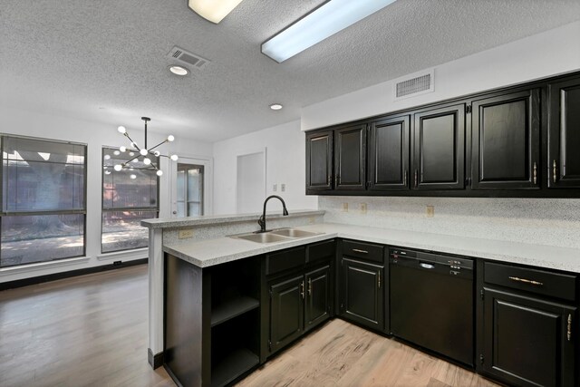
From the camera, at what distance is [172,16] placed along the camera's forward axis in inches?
66.6

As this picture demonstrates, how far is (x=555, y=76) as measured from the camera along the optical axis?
179 cm

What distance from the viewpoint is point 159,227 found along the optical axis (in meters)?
1.89

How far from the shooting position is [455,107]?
221 cm

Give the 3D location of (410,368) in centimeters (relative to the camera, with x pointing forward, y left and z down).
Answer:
(195, -96, 139)

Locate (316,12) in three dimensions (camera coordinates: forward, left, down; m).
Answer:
(1.65, -0.18, -1.22)

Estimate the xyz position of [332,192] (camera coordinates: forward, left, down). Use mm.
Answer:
(3107, -536, -12)

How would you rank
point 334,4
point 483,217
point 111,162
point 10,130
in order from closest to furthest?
1. point 334,4
2. point 483,217
3. point 10,130
4. point 111,162

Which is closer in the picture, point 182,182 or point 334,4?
point 334,4

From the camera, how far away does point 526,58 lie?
6.20ft

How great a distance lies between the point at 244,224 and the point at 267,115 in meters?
2.09

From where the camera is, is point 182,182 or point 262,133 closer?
point 262,133

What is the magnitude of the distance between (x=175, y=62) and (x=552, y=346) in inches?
141

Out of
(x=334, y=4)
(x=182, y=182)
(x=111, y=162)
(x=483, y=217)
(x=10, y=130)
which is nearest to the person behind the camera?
(x=334, y=4)

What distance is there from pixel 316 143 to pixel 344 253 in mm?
1499

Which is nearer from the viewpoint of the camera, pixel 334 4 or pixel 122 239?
pixel 334 4

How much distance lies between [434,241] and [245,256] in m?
1.68

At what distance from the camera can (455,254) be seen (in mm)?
1938

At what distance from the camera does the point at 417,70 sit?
2402mm

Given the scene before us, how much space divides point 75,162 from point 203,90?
9.87ft

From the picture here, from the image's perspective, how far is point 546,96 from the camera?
182 cm

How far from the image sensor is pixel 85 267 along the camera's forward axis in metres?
4.19

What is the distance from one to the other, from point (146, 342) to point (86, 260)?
2.89m
